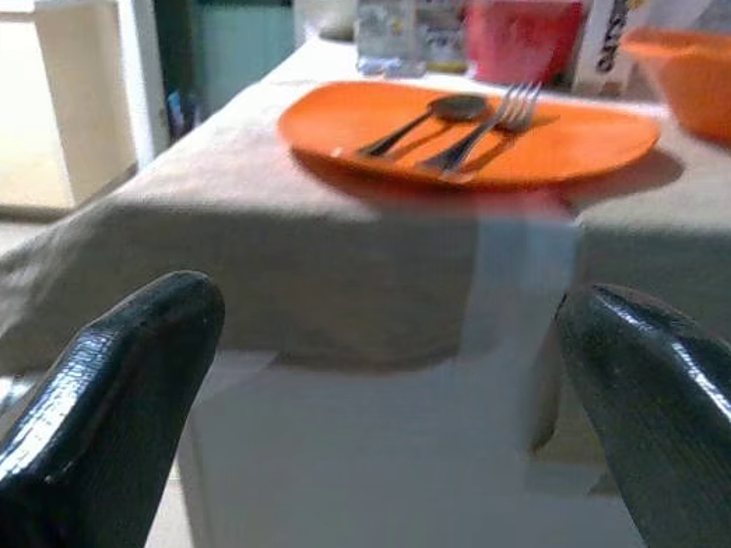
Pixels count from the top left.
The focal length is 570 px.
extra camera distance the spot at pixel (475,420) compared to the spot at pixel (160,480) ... 252 mm
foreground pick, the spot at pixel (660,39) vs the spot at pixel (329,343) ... the spot at pixel (329,343)
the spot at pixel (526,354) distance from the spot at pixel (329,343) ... 102 mm
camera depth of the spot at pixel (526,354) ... 297 mm
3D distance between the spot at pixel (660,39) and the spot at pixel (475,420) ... 322 mm
